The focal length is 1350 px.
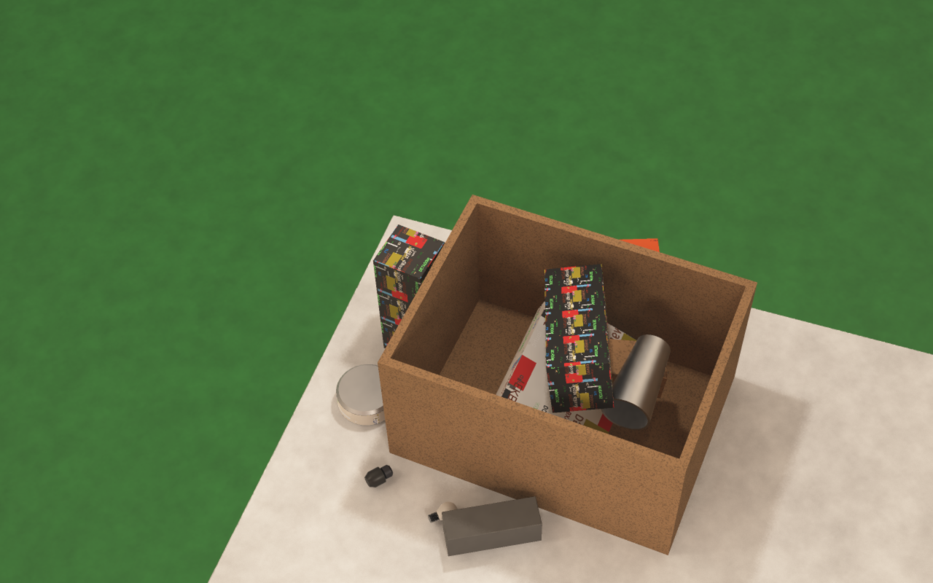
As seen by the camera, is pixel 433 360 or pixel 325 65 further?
pixel 325 65

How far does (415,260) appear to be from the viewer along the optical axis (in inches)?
70.75

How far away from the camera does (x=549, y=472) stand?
171.4 centimetres

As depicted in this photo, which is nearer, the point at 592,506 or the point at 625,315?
the point at 592,506

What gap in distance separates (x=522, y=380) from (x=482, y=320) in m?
0.21

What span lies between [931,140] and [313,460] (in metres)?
2.11

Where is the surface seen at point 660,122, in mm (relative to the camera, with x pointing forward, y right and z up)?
(3406, 490, 427)

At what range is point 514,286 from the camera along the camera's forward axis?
1.95 metres

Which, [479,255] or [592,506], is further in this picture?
[479,255]

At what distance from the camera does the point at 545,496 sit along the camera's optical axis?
5.799 feet

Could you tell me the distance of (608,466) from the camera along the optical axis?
64.67 inches

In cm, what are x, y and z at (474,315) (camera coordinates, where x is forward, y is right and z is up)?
(199.1, 1.2, -3.5)

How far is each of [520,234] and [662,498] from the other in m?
0.42

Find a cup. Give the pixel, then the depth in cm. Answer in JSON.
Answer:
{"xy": [638, 383], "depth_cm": 170.7}

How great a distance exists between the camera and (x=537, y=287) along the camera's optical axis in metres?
1.93

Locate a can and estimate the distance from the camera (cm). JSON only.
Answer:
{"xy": [361, 395], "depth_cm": 187.2}

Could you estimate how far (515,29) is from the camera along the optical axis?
11.899ft

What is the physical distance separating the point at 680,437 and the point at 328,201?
1.60 meters

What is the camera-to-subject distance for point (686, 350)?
6.222 ft
